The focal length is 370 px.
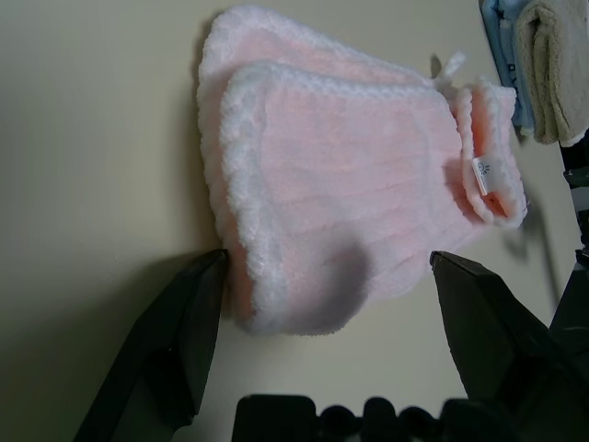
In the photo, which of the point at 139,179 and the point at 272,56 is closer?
the point at 139,179

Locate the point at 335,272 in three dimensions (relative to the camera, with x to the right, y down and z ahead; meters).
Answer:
(0.016, 0.019, 0.143)

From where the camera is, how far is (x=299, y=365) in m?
0.146

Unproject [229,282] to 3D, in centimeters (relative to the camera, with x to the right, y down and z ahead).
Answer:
(-2.2, 2.0, 12.2)

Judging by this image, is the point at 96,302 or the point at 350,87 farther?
the point at 350,87

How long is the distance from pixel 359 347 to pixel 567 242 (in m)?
0.620

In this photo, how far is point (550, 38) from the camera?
400mm

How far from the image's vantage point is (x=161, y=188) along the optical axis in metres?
0.113

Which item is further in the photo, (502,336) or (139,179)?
(139,179)

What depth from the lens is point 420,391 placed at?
0.209m

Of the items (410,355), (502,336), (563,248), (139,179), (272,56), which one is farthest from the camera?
(563,248)

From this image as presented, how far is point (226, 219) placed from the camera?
0.383ft

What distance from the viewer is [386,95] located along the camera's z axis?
0.188 m

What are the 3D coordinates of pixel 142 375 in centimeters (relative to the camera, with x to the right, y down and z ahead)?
(-2.9, 2.8, 6.8)

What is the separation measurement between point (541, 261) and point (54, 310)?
540 mm

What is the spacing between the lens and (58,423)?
0.289ft

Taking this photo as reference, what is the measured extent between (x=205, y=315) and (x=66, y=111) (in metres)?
0.066

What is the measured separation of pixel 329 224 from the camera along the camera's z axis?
150 mm

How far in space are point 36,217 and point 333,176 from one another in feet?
0.369

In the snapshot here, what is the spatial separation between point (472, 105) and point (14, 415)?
11.06 inches

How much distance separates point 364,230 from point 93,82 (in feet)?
0.388

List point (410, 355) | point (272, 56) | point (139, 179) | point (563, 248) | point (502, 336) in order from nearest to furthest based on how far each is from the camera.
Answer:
point (502, 336) < point (139, 179) < point (272, 56) < point (410, 355) < point (563, 248)

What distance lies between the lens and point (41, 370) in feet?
0.284
